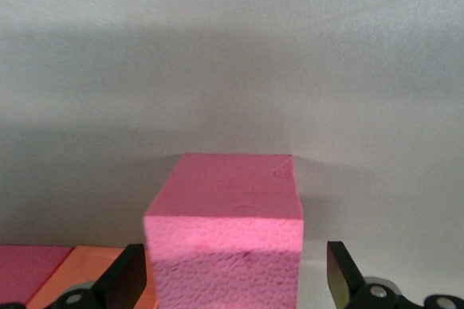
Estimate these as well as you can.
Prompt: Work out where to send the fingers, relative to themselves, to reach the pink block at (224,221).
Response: Left by 1 mm, then up by 36 mm, then back by 53 mm.

